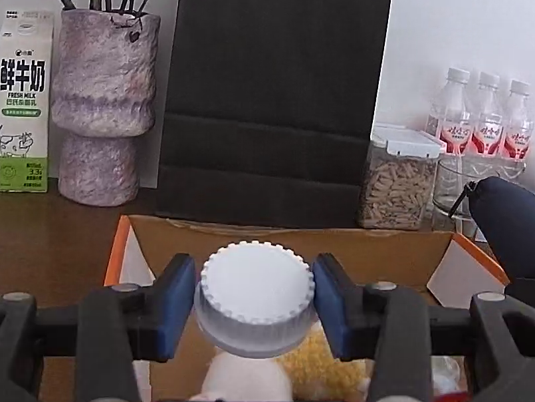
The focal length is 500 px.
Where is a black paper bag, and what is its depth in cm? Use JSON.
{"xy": [279, 47], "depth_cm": 57.6}
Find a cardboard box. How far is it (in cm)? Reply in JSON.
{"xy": [146, 243], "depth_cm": 42.6}
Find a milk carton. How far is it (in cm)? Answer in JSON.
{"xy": [24, 44], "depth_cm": 55.6}
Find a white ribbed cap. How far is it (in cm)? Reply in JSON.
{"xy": [253, 309], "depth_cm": 12.6}
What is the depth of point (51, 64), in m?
0.580
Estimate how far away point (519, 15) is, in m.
0.700
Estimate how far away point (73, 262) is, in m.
0.459
